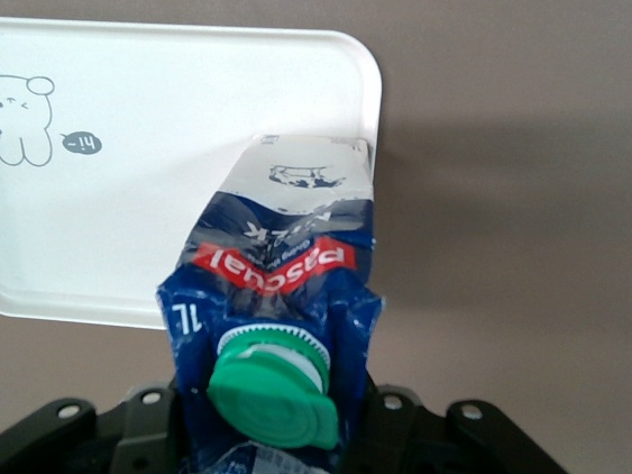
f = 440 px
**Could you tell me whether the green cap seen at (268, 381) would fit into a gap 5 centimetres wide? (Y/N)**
Y

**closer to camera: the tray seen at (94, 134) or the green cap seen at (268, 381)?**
The green cap

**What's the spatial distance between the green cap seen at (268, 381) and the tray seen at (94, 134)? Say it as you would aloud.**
Twenty-five centimetres

